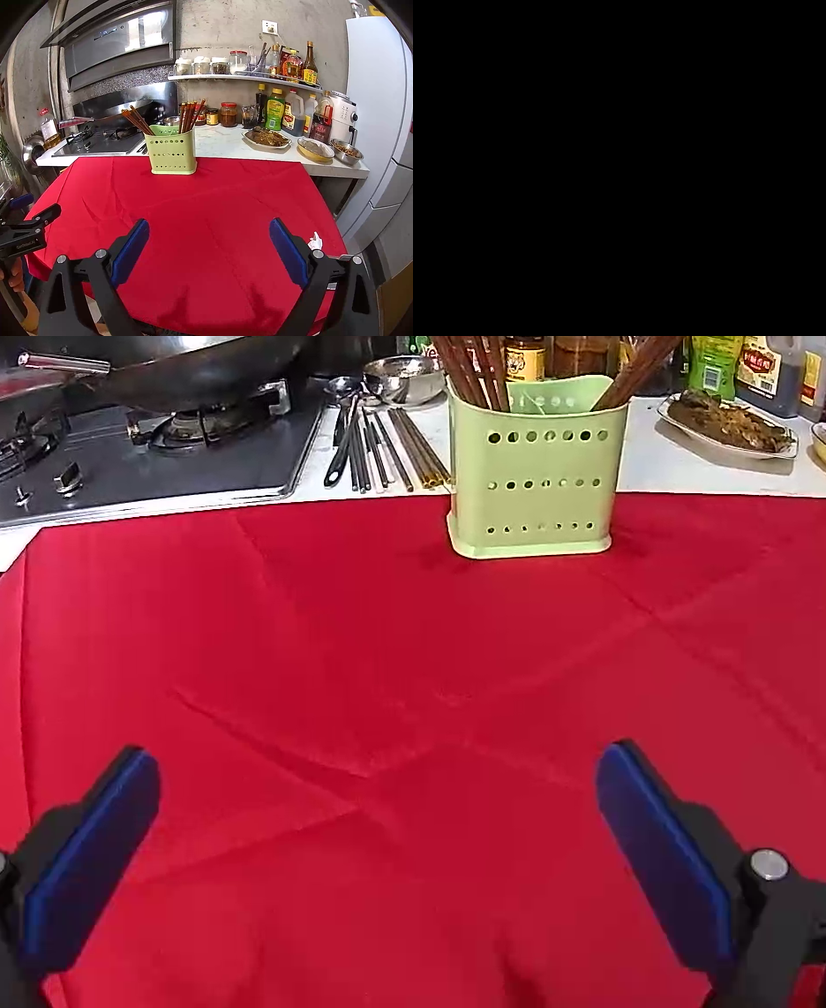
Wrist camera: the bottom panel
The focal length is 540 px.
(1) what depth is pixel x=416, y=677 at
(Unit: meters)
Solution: 0.356m
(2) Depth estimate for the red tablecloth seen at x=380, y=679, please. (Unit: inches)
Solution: 14.0in
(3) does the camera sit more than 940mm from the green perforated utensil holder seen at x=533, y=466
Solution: no
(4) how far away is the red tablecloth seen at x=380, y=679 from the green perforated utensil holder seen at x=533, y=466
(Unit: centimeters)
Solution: 19.6cm
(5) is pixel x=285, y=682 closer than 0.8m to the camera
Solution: yes
